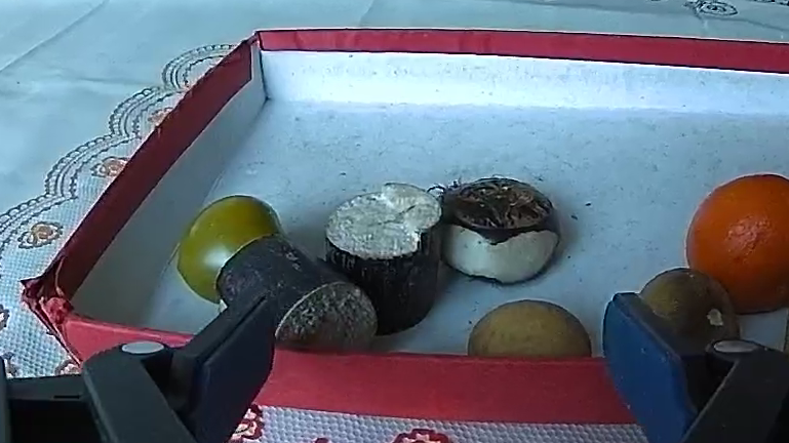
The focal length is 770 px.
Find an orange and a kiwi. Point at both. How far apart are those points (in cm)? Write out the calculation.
Orange: at (758, 230), depth ≈ 20.3 cm
Kiwi: at (530, 327), depth ≈ 18.6 cm
Offset in the image plane ≈ 7.0 cm
Depth offset = 20.3 - 18.6 = 1.7 cm
Total distance = √(offset in the image plane² + depth offset²) = √(7.0² + 1.7²) = 7.2 cm
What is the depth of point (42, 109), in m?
0.359
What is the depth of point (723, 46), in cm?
33.0
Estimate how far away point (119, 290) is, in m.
0.221
